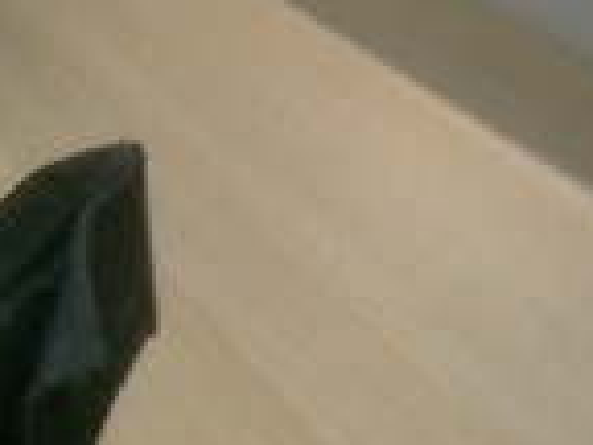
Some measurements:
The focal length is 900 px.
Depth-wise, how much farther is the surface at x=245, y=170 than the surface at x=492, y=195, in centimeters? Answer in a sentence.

From the camera, the surface at x=245, y=170 is more distant than the surface at x=492, y=195 by 3.7 centimetres.

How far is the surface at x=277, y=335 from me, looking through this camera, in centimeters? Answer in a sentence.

The picture puts the surface at x=277, y=335 at a depth of 23.3 centimetres.

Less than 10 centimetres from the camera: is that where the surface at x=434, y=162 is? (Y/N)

N

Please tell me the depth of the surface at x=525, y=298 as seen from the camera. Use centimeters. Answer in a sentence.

Along the camera's viewing axis, the surface at x=525, y=298 is 21.1 centimetres out.

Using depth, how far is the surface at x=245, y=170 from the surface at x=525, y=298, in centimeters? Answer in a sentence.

The straight-line distance between the surface at x=245, y=170 and the surface at x=525, y=298 is 9.4 centimetres.

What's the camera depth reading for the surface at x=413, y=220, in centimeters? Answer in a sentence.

The surface at x=413, y=220 sits 23.4 centimetres from the camera.

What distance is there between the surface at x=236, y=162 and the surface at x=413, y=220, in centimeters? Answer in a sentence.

The surface at x=236, y=162 and the surface at x=413, y=220 are 6.1 centimetres apart.

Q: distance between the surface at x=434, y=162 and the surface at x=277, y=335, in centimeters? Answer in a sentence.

Measured in 3D, the distance from the surface at x=434, y=162 to the surface at x=277, y=335 is 6.1 centimetres.

